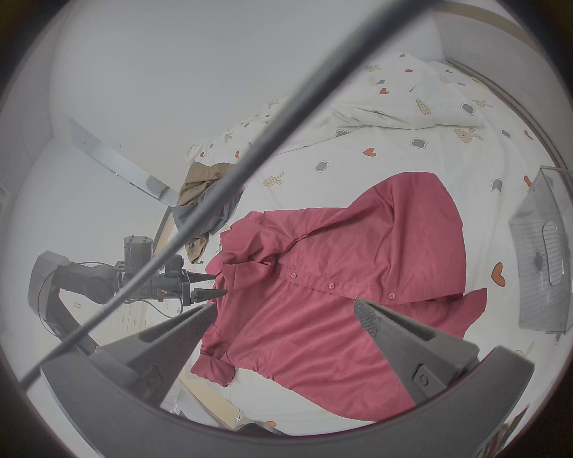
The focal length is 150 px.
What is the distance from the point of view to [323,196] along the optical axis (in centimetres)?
38.7

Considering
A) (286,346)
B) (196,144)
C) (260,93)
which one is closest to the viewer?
(286,346)

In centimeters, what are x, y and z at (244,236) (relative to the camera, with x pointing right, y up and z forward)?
(-10.3, -1.8, 37.9)

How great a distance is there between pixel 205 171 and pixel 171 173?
60.67 inches

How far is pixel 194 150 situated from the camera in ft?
3.514

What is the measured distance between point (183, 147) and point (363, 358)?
5.940 feet

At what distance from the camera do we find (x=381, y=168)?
0.327 metres

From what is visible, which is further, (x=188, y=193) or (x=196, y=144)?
(x=196, y=144)

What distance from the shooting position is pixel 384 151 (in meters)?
0.340

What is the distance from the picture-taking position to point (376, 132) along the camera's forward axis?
0.379 m

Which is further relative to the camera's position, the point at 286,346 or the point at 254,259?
the point at 254,259

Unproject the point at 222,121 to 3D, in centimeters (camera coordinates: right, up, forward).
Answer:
(-47.8, 81.6, 97.3)

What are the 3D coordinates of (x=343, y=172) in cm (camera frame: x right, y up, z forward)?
(15.3, 15.2, 38.5)

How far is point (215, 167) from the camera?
599mm

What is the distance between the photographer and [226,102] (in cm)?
83.9

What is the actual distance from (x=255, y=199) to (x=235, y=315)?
14.87 inches

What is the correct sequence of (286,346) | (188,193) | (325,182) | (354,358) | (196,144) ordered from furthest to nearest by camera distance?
(196,144), (188,193), (325,182), (286,346), (354,358)

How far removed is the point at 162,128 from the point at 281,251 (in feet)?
5.277

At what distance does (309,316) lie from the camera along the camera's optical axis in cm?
26.9

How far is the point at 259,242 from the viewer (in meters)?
0.370

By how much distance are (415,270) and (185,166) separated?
6.457ft

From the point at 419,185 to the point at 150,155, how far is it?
224.5cm

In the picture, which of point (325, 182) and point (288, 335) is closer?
point (288, 335)
